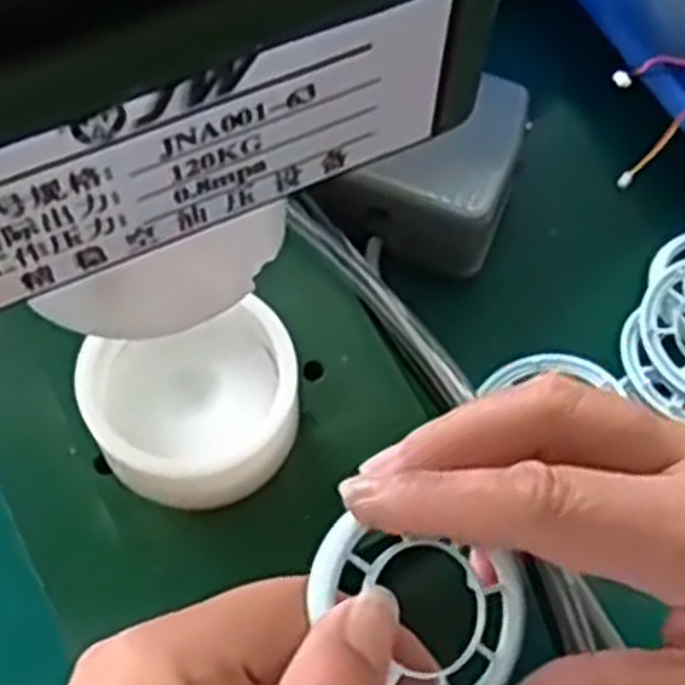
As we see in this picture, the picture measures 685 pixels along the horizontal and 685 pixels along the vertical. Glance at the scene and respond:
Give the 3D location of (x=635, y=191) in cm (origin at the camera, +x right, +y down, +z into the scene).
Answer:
(11.8, -6.0, 41.6)

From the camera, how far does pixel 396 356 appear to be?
329 millimetres

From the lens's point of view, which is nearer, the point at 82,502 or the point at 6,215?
the point at 6,215

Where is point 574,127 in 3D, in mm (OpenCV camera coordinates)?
(99, -91, 444)

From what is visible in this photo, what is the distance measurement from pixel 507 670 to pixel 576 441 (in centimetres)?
6.0

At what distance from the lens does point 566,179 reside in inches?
16.63

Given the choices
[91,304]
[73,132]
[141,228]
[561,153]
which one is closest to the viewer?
[73,132]

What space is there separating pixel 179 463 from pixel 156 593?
0.04 metres

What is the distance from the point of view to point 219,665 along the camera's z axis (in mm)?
212

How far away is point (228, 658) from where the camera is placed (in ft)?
0.70

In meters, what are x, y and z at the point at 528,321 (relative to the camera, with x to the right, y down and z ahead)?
(0.069, -0.008, 0.384)

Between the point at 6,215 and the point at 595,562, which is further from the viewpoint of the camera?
the point at 595,562

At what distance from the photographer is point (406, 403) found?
321mm

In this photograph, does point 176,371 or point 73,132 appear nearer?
point 73,132

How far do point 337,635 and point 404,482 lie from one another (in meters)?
0.04

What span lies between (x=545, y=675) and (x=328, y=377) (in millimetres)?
124

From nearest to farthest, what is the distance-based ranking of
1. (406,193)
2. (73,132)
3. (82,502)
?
1. (73,132)
2. (82,502)
3. (406,193)

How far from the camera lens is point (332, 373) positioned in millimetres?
325

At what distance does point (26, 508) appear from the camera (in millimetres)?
302

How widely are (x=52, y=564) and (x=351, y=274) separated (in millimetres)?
128

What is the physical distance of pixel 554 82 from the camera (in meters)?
0.45

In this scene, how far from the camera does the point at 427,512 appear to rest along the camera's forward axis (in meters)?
0.23

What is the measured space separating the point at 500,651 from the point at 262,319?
0.12 m
